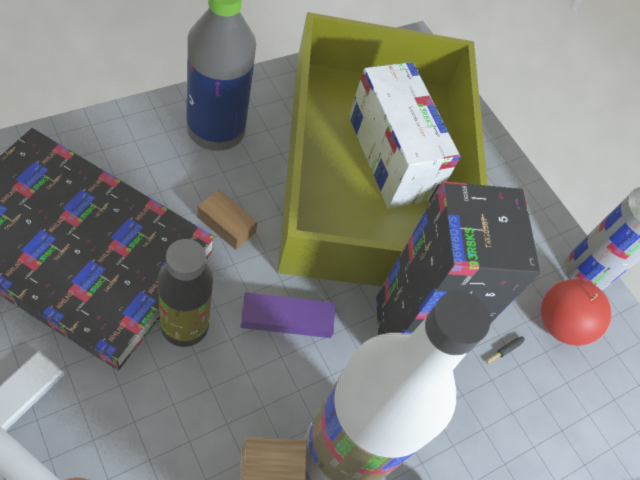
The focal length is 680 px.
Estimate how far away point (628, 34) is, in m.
2.383
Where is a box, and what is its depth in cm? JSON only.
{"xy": [461, 255], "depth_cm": 48.4}
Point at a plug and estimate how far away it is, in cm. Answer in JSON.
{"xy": [507, 348], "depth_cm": 67.9}
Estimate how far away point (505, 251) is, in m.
0.493
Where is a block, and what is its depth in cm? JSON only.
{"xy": [288, 315], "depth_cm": 64.7}
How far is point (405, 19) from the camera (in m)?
2.217
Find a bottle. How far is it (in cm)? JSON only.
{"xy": [394, 394], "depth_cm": 40.9}
